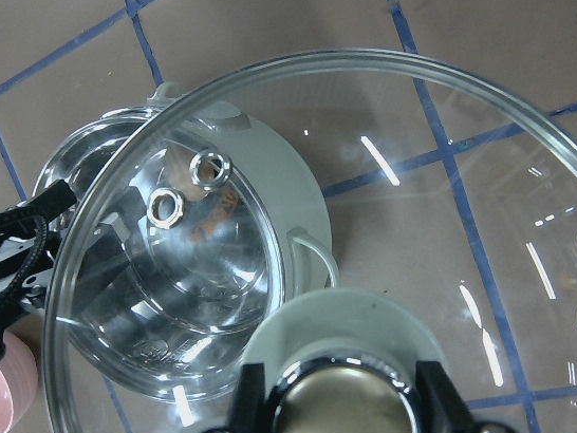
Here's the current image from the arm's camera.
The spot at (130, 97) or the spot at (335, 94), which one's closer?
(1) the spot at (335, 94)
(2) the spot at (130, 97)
1
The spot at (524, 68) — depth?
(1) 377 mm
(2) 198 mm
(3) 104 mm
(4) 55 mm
1
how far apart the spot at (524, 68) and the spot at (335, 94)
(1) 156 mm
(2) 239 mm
1
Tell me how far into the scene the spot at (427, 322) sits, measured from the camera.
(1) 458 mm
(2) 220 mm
1
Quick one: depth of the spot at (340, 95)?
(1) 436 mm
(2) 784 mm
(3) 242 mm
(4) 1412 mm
1
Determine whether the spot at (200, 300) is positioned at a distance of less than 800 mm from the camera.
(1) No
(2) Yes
2
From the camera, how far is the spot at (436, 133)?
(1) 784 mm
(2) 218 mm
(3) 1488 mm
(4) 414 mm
4
